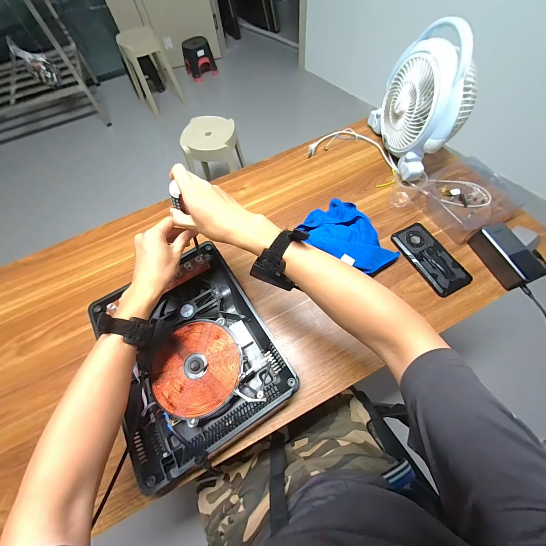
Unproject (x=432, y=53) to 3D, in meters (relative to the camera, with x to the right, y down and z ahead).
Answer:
(0.328, -0.450, 0.522)

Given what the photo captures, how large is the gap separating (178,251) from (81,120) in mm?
2523

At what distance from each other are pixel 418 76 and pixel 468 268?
431mm

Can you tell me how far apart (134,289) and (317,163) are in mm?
574

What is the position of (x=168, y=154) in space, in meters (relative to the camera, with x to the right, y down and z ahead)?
(-0.763, -0.870, 1.862)

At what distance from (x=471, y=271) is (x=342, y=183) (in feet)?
1.178

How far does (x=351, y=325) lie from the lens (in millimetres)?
311

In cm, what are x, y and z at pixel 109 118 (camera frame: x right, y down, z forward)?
(-133.8, -126.2, 208.0)

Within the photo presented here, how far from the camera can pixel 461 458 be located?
0.680ft

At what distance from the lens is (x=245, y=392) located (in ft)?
1.443

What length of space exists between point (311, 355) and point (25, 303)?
63.2 cm

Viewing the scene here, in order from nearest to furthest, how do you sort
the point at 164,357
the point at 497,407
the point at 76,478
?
1. the point at 497,407
2. the point at 76,478
3. the point at 164,357

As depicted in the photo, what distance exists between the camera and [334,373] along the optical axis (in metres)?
0.463

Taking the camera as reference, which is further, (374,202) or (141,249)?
(374,202)

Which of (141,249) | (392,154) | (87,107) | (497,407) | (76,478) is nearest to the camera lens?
(497,407)

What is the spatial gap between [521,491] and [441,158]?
77.3 centimetres

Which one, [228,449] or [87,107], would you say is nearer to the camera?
[228,449]

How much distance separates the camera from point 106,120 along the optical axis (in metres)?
2.069

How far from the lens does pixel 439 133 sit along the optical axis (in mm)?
552

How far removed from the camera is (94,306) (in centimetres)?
49.6

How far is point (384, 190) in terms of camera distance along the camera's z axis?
0.647m

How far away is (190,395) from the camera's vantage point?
1.368 feet
